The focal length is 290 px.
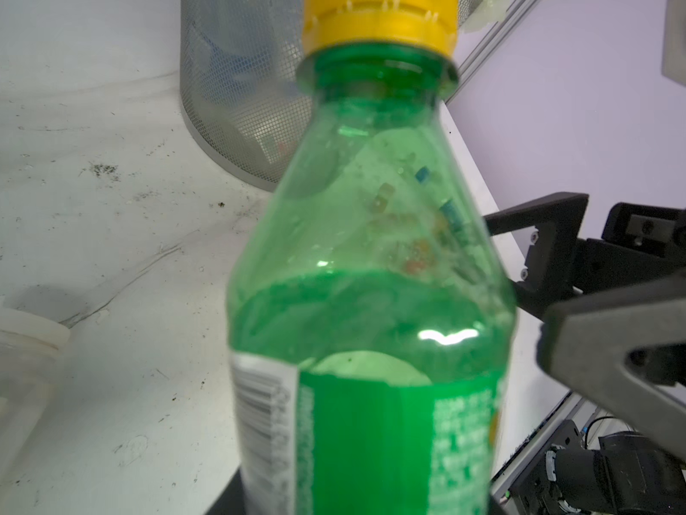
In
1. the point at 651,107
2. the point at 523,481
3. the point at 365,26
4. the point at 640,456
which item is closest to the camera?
the point at 365,26

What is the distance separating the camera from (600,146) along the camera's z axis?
0.547 metres

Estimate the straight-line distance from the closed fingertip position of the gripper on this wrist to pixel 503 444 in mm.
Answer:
394

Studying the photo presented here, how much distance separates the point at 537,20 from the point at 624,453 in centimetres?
76.7

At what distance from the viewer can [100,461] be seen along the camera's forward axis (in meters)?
0.201

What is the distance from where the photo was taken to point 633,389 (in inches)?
2.41

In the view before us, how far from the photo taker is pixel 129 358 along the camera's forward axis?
230 millimetres

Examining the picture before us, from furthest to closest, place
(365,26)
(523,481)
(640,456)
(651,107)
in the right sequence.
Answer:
(651,107)
(523,481)
(640,456)
(365,26)

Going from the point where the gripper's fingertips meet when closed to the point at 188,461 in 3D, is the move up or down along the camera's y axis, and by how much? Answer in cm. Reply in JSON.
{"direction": "down", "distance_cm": 9.0}

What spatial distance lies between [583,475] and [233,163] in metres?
0.540

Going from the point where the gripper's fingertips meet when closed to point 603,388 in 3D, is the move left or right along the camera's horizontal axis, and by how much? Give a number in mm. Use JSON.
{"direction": "right", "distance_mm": 55}

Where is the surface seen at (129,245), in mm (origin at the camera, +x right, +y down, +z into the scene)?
(-183, -10, 260)

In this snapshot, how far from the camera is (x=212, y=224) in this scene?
0.997ft

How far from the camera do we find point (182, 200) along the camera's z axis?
0.979 feet

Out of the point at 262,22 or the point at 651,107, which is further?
the point at 651,107

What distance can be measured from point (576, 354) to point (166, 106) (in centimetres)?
41.0

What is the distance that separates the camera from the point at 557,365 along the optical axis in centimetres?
6.4

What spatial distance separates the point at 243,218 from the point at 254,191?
39 millimetres

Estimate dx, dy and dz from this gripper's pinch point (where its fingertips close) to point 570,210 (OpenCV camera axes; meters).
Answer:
(0.112, -0.072, 0.046)

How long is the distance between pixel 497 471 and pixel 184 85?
54.8 centimetres

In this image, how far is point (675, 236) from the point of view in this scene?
10.3cm

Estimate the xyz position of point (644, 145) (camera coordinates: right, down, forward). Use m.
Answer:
(0.551, -0.191, 0.496)

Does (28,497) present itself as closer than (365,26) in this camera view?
No

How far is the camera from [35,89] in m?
0.275

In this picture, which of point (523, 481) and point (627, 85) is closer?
point (523, 481)

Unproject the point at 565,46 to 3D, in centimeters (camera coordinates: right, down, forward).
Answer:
(46.7, -41.4, 57.5)

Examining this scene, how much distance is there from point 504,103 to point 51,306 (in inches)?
33.75
